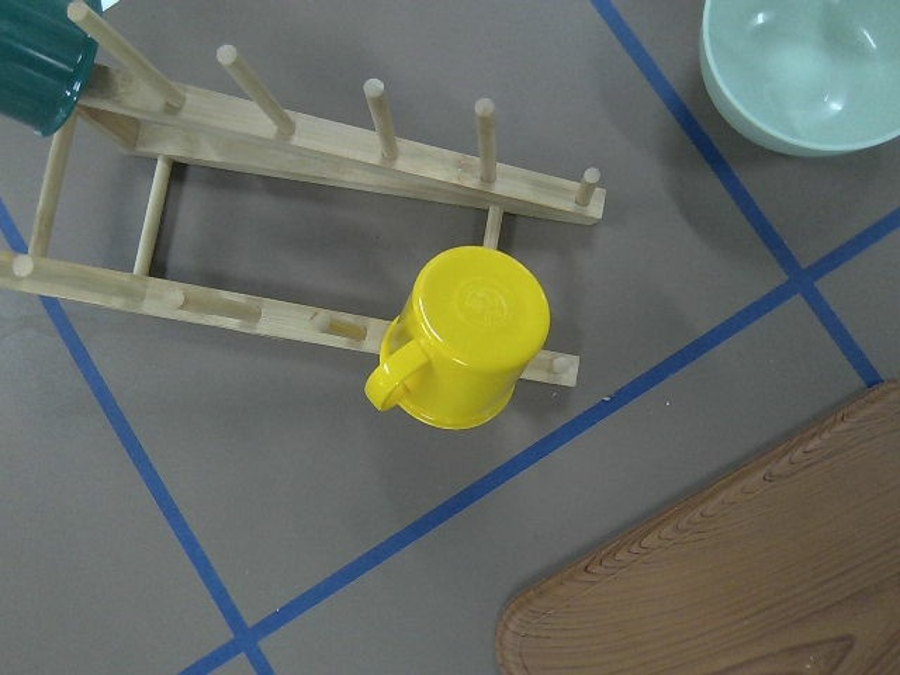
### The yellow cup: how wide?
0.062 meters

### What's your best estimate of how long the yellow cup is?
0.096 meters

